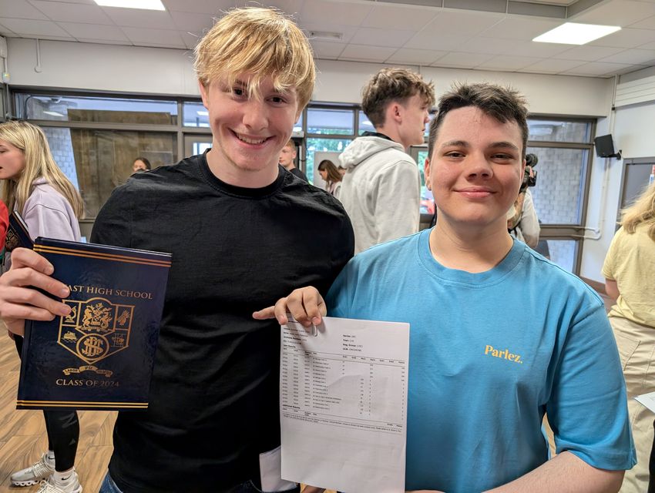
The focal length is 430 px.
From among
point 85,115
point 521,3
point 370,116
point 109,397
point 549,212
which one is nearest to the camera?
point 109,397

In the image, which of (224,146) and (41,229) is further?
(41,229)

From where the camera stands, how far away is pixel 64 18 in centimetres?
498

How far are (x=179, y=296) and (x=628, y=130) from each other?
8.08 m

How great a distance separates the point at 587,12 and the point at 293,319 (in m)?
5.23

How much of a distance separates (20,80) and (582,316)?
7.26 metres

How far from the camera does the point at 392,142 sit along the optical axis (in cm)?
193

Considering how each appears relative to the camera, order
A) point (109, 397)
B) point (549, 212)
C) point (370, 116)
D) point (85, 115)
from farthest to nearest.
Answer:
1. point (549, 212)
2. point (85, 115)
3. point (370, 116)
4. point (109, 397)

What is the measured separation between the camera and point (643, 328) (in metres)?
1.96

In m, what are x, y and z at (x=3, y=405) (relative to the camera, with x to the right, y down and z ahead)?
(-2.23, 1.10, 2.94)

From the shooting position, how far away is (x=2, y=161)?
214 centimetres

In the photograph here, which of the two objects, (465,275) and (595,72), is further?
(595,72)

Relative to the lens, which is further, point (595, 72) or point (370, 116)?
point (595, 72)

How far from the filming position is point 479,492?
0.85 meters

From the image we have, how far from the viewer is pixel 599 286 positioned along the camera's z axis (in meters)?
7.06

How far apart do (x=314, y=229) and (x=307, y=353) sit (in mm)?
312

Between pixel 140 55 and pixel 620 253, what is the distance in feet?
20.5

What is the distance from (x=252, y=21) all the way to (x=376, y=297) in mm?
665

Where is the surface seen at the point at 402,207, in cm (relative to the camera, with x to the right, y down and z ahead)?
(31, -16, 177)

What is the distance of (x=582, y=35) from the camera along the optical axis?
5148 millimetres

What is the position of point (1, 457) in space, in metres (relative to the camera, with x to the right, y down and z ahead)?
(-1.83, 1.18, 2.38)

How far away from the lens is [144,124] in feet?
20.9

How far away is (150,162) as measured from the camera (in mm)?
6430
